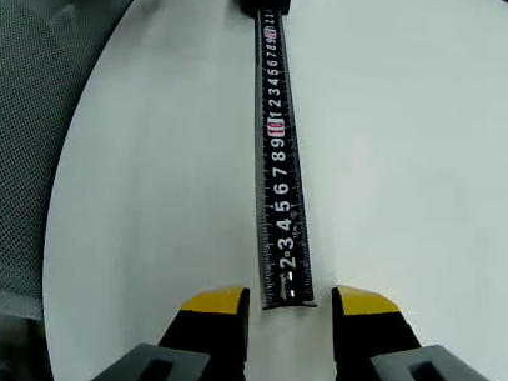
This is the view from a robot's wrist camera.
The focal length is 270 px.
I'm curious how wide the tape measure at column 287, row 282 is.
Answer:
Looks like 2.3 cm.
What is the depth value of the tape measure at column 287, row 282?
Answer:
About 12.2 cm from the camera.
